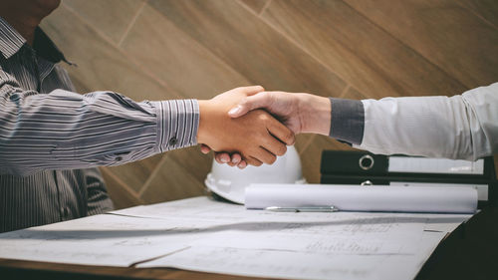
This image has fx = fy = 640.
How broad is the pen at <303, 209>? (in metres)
My estimate is 0.009 m.

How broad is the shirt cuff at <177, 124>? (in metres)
My estimate is 0.087 m.

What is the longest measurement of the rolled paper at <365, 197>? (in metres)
It measures roughly 0.427 m.

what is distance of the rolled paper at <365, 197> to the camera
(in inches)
The camera is 46.3 in from the rolled paper at <365, 197>.

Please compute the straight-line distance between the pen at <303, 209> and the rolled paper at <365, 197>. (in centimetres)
Roughly 11.7 cm in a straight line.

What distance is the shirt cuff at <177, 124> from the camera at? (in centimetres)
Maybe 105.6 cm.

